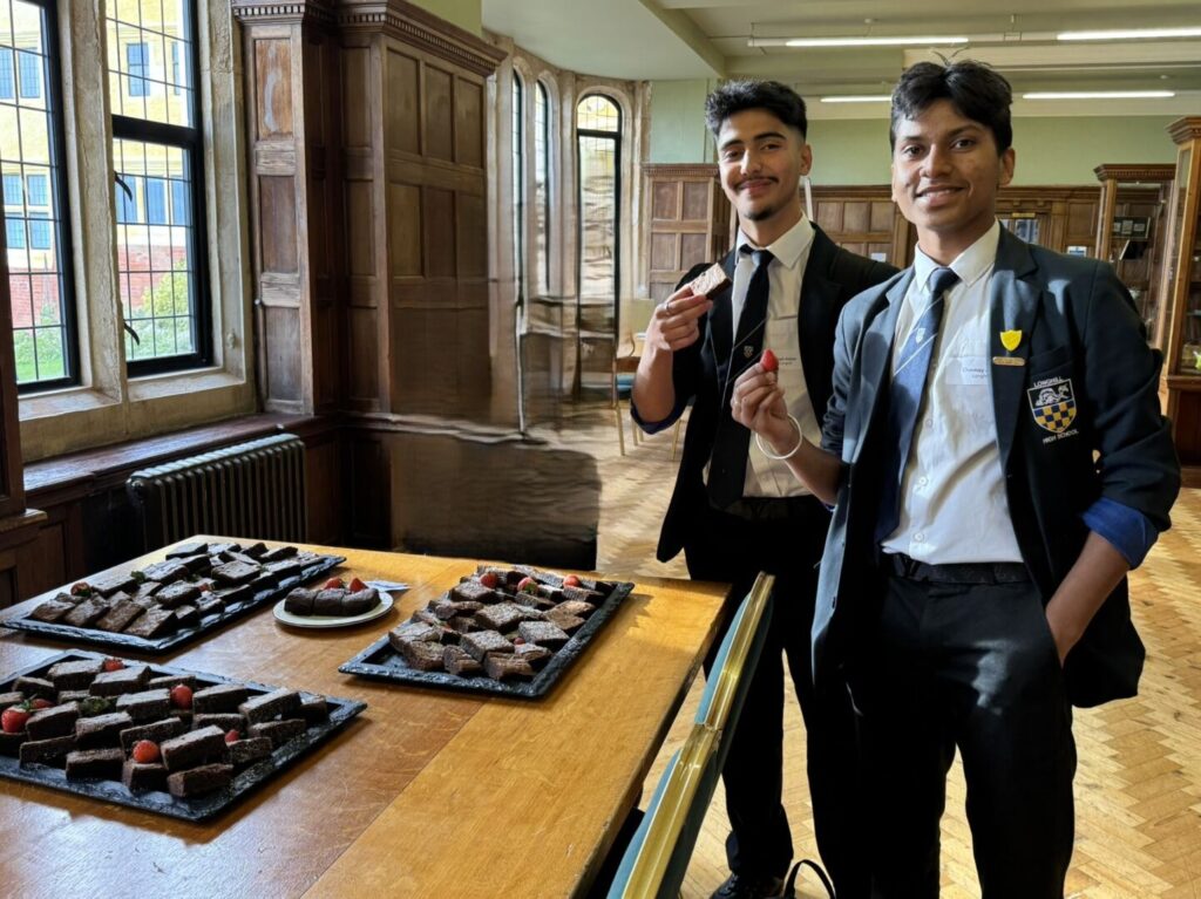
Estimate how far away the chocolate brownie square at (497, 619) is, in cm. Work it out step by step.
Edge pixels: (476, 621), (524, 612)
Physical size ≈ 9.4 cm
Size in pixels = √((524 − 476)² + (621 − 612)²) = 49 px
Focal length ≈ 1010 px
Depth = focal length × physical size ÷ size in pixels = 1010 × 9.4 ÷ 49 = 193.8 cm
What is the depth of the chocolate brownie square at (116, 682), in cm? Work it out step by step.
Edge pixels: (88, 690), (149, 674)
Physical size ≈ 9.9 cm
Size in pixels = √((149 − 88)² + (690 − 674)²) = 63 px
Depth = focal length × physical size ÷ size in pixels = 1010 × 9.9 ÷ 63 = 158.7 cm
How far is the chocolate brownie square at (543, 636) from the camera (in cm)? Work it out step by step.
Edge pixels: (518, 626), (569, 638)
Physical size ≈ 9.8 cm
Size in pixels = √((569 − 518)² + (638 − 626)²) = 52 px
Depth = focal length × physical size ÷ size in pixels = 1010 × 9.8 ÷ 52 = 190.3 cm
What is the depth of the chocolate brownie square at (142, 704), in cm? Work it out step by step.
Edge pixels: (116, 709), (169, 701)
Physical size ≈ 8.1 cm
Size in pixels = √((169 − 116)² + (709 − 701)²) = 54 px
Depth = focal length × physical size ÷ size in pixels = 1010 × 8.1 ÷ 54 = 151.5 cm
